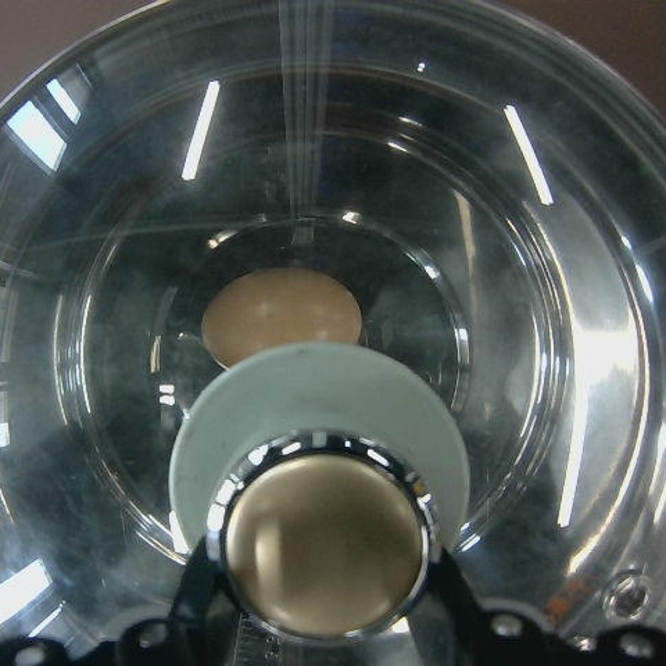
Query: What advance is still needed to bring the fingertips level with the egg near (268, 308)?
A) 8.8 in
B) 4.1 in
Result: B
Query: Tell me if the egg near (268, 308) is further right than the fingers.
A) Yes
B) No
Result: B
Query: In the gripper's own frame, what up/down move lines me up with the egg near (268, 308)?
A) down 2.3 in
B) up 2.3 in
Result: B
